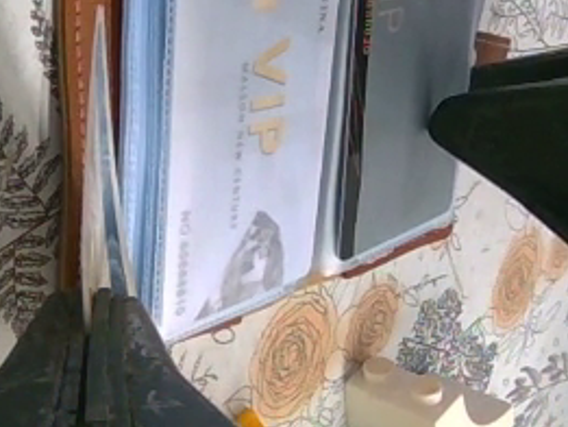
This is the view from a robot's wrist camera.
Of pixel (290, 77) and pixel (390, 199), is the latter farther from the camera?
Yes.
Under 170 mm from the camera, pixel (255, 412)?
No.
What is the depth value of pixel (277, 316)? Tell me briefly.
The depth is 260 mm.
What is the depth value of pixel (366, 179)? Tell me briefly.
The depth is 254 mm.
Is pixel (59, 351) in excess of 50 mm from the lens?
Yes.
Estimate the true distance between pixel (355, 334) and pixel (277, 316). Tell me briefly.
About 46 mm, straight-line.
